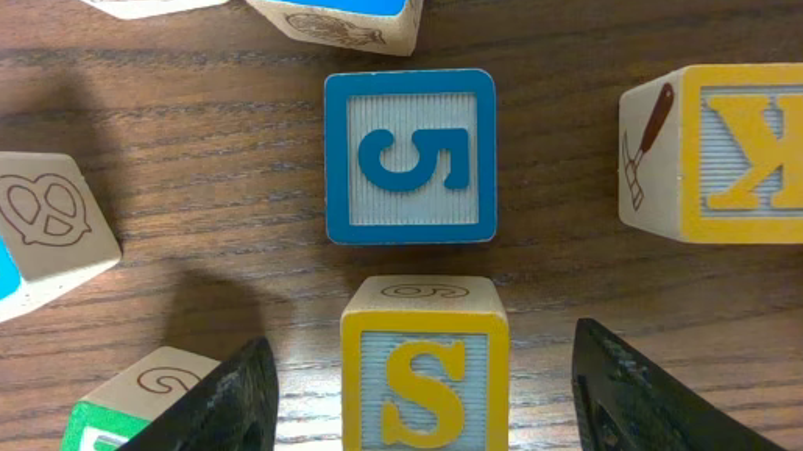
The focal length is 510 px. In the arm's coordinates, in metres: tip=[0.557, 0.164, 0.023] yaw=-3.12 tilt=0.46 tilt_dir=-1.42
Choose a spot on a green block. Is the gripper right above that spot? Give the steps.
Green block: at (100, 431)
Going straight down, the gripper lands at: (408, 375)
Offset right in the image ≈ -0.057 m
Offset up in the image ≈ -0.011 m
Image right, in the arm's axes = (cos(yaw), sin(yaw)) = (cos(-3.12), sin(-3.12)) = (-1.000, -0.022)
Image up, in the arm's axes = (-sin(yaw), cos(yaw)) = (0.022, -1.000)
Move = offset right × image right + offset up × image up = -0.057 × (-1.000, -0.022) + (-0.011) × (0.022, -1.000) = (0.057, 0.012) m
Goal = tip + move = (0.557, 0.164) + (0.057, 0.012) = (0.614, 0.176) m
Length of the move = √(0.057² + 0.012²) = 0.058 m
Lined up (within 0.02 m)? 0.058 ≥ 0.02, so no
